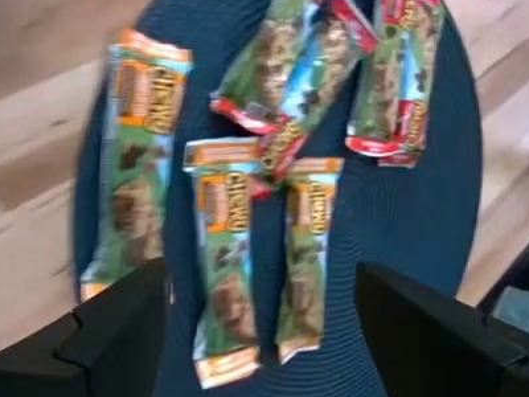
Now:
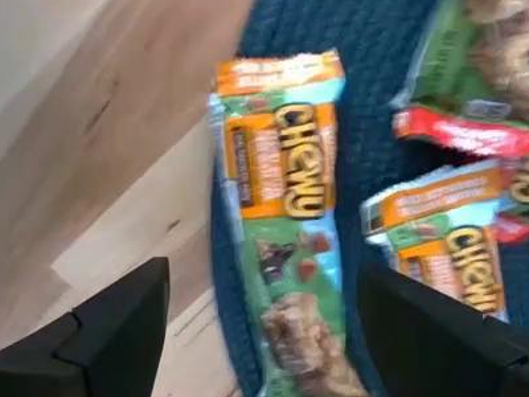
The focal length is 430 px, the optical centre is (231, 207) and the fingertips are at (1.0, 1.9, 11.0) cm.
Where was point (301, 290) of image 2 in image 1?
[144, 179]
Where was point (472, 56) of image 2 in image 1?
[254, 78]
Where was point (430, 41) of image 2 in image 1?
[237, 64]
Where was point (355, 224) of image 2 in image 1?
[180, 151]
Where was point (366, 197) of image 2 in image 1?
[189, 139]
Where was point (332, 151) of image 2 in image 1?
[179, 101]
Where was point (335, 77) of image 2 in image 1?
[188, 62]
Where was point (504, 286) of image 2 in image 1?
[251, 219]
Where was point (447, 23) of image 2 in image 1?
[246, 57]
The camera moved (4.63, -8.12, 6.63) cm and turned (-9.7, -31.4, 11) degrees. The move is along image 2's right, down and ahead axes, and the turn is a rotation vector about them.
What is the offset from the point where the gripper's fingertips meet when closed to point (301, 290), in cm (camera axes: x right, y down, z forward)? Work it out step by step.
In image 1: (144, 179)
Lens distortion: small
With the camera's turn undone = (144, 179) rotated by (9.7, 31.4, -11) degrees = (375, 95)
Shift in y = 95 - 290 = -195 px
Pixels from centre = 95 - 207 = -112 px
Depth = (focal length · move down - pixels from centre · move ahead) / shift = (430 · (-8.12) - (-112) · 6.63) / (-195) = (-3491.6 - (-742.56)) / (-195) = -2749.04 / (-195) = 14.1 cm
Right of the camera = (x - centre x) · depth / focal length = (301 - 231) · 14.1 / 430 = 2.3 cm
Down from the camera = (y - centre y) · depth / focal length = (290 - 207) · 14.1 / 430 = 2.7 cm
From the fingertips = (right, down, depth) - fingertips = (2.3, 2.7, 14.1) - (1.0, 1.9, 11.0) = (1.3, 0.8, 3.1) cm
Would closing now pinch that exact spot? no
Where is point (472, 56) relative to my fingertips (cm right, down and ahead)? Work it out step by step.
In image 1: (254, 78)
Lens distortion: small
With the camera's turn undone = (254, 78) rotated by (9.7, 31.4, -11) degrees = (494, -73)
Shift in y = -73 - 56 = -129 px
Pixels from centre = -73 - 207 = -280 px
Depth = (focal length · move down - pixels from centre · move ahead) / shift = (430 · (-8.12) - (-280) · 6.63) / (-129) = (-3491.6 - (-1856.4)) / (-129) = -1635.2 / (-129) = 12.7 cm
Right of the camera ≈ 7.3 cm
Down from the camera ≈ -4.5 cm
From the fingertips = (right, down, depth) - fingertips = (7.3, -4.5, 12.7) - (1.0, 1.9, 11.0) = (6.3, -6.4, 1.7) cm
Would closing now pinch that exact spot? no
